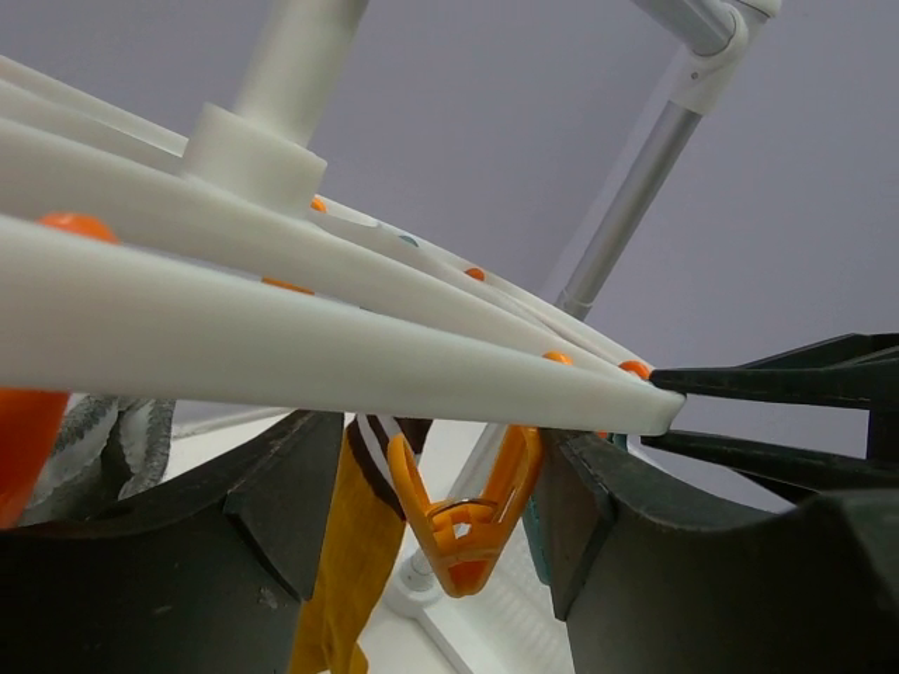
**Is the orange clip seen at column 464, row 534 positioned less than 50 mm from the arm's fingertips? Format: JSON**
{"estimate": true}

